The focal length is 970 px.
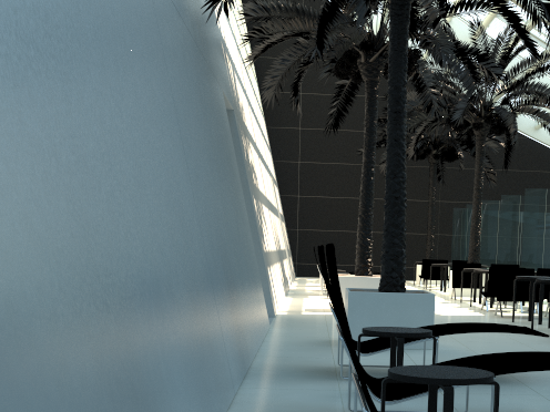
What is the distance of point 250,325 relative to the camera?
10.0m

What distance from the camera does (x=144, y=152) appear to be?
5363 millimetres

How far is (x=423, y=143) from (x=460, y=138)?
1.28m

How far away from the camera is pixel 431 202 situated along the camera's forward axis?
33.0 metres

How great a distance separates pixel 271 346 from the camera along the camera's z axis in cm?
1095

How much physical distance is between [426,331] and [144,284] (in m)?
3.46

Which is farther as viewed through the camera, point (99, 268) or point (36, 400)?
point (99, 268)

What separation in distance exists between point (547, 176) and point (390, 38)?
2581 centimetres

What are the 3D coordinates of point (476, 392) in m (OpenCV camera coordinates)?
(1.63, 1.50, 7.64)

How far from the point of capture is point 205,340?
6.19 meters

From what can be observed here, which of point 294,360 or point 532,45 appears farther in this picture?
point 532,45

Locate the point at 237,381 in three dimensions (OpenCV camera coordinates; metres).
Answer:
(-0.30, 1.39, 7.62)

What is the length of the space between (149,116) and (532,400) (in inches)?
145

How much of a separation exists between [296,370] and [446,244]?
2792cm

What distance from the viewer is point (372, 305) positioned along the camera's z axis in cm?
1099

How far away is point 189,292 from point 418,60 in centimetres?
1356

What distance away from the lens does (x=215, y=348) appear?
6.63 m

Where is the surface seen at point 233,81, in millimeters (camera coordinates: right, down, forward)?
(-692, -2108, 17421)

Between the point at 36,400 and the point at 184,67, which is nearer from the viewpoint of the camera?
the point at 36,400

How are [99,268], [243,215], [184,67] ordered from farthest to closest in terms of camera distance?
[243,215], [184,67], [99,268]

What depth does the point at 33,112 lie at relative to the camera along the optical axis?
322 cm

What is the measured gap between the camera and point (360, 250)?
1734 cm

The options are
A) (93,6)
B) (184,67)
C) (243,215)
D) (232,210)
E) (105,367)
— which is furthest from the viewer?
(243,215)
